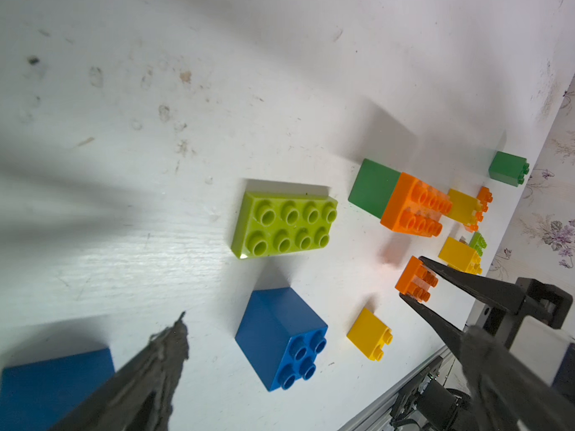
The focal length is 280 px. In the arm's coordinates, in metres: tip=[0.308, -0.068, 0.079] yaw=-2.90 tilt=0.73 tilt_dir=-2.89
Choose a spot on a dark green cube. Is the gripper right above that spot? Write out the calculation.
Dark green cube: pixel (377, 179)
Spot straight below the gripper: (230, 240)
Offset right in the image ≈ 0.100 m
Offset up in the image ≈ 0.004 m
Image right, in the arm's axes = (cos(yaw), sin(yaw)) = (cos(-2.90), sin(-2.90)) = (-0.971, -0.239)
Image up, in the arm's axes = (-sin(yaw), cos(yaw)) = (0.239, -0.971)
Move = offset right × image right + offset up × image up = 0.100 × (-0.971, -0.239) + 0.004 × (0.239, -0.971) = (-0.096, -0.028) m
Goal = tip + move = (0.308, -0.068) + (-0.096, -0.028) = (0.212, -0.096) m
Length of the move = √((-0.096)² + (-0.028)²) = 0.100 m
Lined up (within 0.02 m)? 0.100 ≥ 0.02, so no
